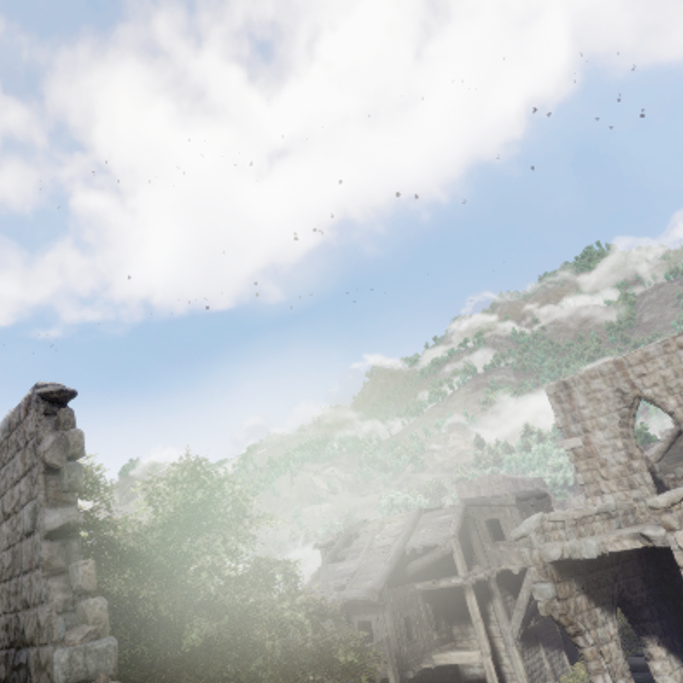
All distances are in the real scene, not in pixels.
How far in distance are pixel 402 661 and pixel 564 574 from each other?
32.8ft

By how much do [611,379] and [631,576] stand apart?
628 centimetres

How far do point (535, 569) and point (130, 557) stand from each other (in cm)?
1056

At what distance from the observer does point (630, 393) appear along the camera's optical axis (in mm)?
19809

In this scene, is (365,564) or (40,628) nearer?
(40,628)

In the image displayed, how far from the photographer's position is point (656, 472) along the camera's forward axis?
23.8m

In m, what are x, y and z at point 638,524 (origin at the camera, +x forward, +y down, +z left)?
(19.12, 5.86, -9.35)

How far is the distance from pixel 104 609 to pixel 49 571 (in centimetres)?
94

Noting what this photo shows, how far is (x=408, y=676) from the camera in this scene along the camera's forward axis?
2239 cm

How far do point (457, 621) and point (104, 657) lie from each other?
23.9 meters

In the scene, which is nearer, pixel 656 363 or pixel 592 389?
pixel 656 363

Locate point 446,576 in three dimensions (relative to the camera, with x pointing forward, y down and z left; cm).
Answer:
(2609, 1062, -455)

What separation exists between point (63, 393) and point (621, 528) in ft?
57.6

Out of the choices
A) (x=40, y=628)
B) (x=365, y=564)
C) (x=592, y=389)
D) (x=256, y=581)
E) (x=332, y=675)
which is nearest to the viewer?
(x=40, y=628)

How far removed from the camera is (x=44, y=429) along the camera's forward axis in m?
7.13

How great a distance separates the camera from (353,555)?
2757cm

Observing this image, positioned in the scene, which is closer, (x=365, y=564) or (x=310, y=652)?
(x=310, y=652)

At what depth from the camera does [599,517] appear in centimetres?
1811

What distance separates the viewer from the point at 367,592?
23.2 m

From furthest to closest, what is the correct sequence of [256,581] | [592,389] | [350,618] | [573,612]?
1. [350,618]
2. [592,389]
3. [256,581]
4. [573,612]

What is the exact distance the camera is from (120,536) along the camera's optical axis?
1076cm

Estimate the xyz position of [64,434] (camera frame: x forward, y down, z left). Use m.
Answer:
(7.05, 1.25, 3.71)

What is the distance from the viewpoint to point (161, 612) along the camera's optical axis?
11.6 meters
